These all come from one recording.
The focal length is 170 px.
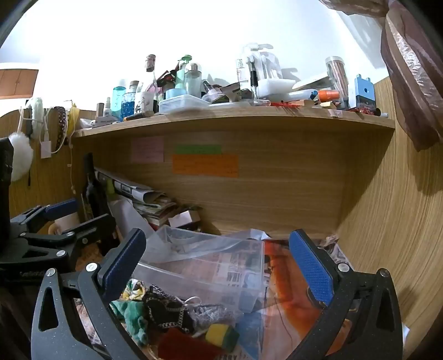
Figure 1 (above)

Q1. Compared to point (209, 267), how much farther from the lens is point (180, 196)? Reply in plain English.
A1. It's 16.0 cm deeper.

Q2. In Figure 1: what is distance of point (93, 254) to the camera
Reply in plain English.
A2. It's about 37.3 cm away.

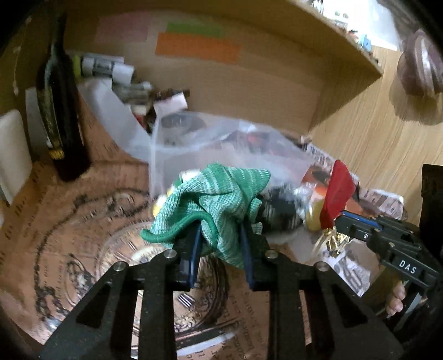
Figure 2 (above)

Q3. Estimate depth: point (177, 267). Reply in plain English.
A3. Looks like 7.1 cm.

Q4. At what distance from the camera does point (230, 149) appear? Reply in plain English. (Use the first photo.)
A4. 46.2 cm, roughly.

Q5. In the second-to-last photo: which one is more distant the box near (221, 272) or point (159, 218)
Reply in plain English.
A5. Point (159, 218) is farther.

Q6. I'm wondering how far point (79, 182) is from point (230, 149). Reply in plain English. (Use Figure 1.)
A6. Close to 47.8 cm.

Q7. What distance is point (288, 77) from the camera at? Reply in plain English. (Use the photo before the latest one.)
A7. Roughly 38.6 cm.

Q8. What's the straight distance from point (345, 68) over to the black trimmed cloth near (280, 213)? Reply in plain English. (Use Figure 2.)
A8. Roughly 51.9 cm.

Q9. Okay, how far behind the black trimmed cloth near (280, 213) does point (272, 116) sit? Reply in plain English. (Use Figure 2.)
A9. Point (272, 116) sits 32.9 cm further back.

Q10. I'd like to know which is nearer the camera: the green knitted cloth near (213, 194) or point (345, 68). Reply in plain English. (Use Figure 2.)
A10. The green knitted cloth near (213, 194) is closer.

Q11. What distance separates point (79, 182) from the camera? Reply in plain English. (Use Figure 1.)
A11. Its depth is about 40.8 cm.

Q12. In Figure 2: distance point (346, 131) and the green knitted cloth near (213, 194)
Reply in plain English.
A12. Estimated: 48.2 cm.

